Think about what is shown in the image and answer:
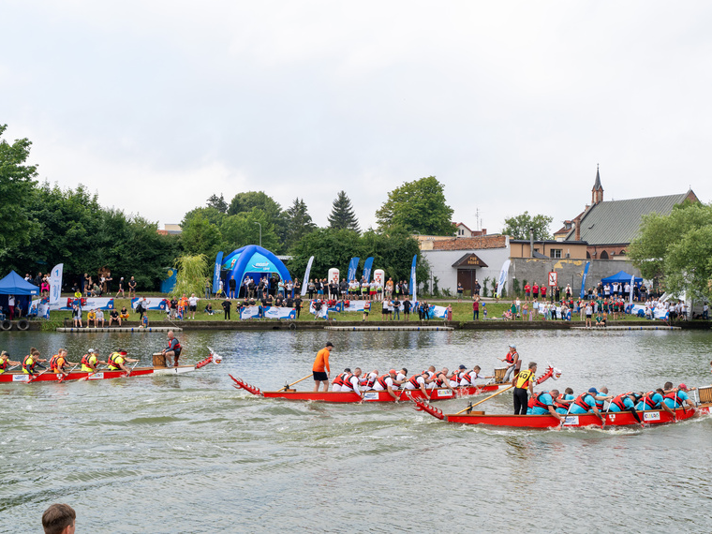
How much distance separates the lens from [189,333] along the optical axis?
43323 millimetres

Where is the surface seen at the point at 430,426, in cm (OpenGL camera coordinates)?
(206, -442, -1922)

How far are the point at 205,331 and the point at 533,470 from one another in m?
32.1

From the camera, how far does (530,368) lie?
737 inches

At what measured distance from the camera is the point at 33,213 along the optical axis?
52.0 m

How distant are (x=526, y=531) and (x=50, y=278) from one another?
41.4 meters

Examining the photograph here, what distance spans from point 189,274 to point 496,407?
3321 cm

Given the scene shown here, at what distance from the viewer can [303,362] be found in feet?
102

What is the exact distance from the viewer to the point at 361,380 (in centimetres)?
2212

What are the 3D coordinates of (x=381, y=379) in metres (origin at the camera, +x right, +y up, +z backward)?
(0.83, -3.62, -22.30)

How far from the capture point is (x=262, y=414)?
66.5 ft

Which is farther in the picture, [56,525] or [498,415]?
[498,415]

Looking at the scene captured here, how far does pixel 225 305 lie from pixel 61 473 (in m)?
32.0

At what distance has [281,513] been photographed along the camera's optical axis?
12.8 meters

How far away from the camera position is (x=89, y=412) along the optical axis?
20.1m

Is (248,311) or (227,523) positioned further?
(248,311)

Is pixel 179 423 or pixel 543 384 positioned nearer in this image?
pixel 179 423

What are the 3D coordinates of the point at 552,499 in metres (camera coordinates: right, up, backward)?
(3.87, -4.59, -13.67)

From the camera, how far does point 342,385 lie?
72.4 feet

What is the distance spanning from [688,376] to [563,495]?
58.4ft

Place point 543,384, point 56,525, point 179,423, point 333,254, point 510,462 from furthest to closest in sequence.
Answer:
point 333,254 > point 543,384 > point 179,423 > point 510,462 > point 56,525

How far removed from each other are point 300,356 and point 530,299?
1262 inches

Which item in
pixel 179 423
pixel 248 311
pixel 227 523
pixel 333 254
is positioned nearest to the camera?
pixel 227 523
